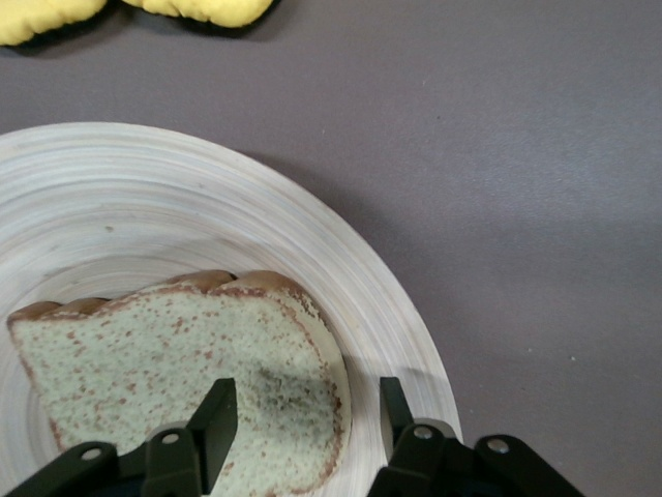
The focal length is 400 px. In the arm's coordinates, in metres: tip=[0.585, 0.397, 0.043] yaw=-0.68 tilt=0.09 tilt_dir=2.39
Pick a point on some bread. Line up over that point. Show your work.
Bread: at (125, 367)
Going straight down, the gripper lands at: (309, 390)
Error right in the image: about -0.082 m
Error up in the image: about 0.007 m
Image right, in the arm's axes = (cos(yaw), sin(yaw)) = (cos(-0.68), sin(-0.68)) = (0.778, -0.629)
Image up, in the arm's axes = (-sin(yaw), cos(yaw)) = (0.629, 0.778)
Move = error right * image right + error up * image up = -0.082 * (0.778, -0.629) + 0.007 * (0.629, 0.778) = (-0.059, 0.057) m
New position = tip + move = (0.585, 0.397) + (-0.059, 0.057) = (0.526, 0.454) m
Length of the move = sqrt((-0.059)^2 + 0.057^2) = 0.082 m
Lined up already (within 0.02 m)? 0.082 >= 0.02, so no
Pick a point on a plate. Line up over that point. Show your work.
Plate: at (114, 209)
Going straight down, the gripper lands at: (309, 390)
Error right in the image: about -0.085 m
Error up in the image: about 0.077 m
Image right, in the arm's axes = (cos(yaw), sin(yaw)) = (cos(-0.68), sin(-0.68)) = (0.778, -0.629)
Image up, in the arm's axes = (-sin(yaw), cos(yaw)) = (0.629, 0.778)
Move = error right * image right + error up * image up = -0.085 * (0.778, -0.629) + 0.077 * (0.629, 0.778) = (-0.018, 0.113) m
New position = tip + move = (0.585, 0.397) + (-0.018, 0.113) = (0.567, 0.510) m
Length of the move = sqrt((-0.018)^2 + 0.113^2) = 0.114 m
Lined up already (within 0.02 m)? 0.114 >= 0.02, so no
